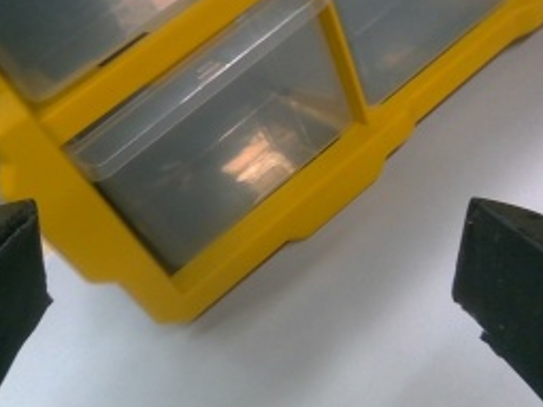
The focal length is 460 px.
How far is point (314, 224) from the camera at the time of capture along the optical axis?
0.224 m

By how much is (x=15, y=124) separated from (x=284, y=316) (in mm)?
130

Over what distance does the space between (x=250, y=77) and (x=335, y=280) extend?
93mm

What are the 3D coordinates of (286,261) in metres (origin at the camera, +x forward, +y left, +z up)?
(0.222, -0.006, -0.027)

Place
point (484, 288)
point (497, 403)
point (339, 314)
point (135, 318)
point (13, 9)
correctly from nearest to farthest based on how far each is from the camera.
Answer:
1. point (484, 288)
2. point (13, 9)
3. point (497, 403)
4. point (339, 314)
5. point (135, 318)

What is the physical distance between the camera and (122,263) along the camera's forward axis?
0.176 meters

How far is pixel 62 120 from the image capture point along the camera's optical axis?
0.146 meters

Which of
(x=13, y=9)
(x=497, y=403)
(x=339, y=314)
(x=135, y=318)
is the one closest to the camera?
(x=13, y=9)

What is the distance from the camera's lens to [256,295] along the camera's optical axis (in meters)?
0.214

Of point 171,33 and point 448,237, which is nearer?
point 171,33

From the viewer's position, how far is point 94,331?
0.233m

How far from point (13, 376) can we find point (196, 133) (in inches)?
6.59

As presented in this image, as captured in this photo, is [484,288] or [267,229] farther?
[267,229]

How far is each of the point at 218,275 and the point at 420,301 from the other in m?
0.081

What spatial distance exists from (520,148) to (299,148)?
0.096 meters

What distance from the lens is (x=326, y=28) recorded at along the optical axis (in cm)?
19.9

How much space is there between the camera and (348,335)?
187 millimetres

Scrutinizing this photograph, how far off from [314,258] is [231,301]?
0.141ft

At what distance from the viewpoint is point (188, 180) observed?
19.5cm

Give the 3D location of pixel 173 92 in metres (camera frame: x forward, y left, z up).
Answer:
(0.167, 0.036, 0.041)

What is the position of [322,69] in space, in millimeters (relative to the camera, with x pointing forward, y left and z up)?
(210, -22, 60)

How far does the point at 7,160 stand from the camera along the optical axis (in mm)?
137

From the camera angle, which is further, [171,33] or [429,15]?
[429,15]
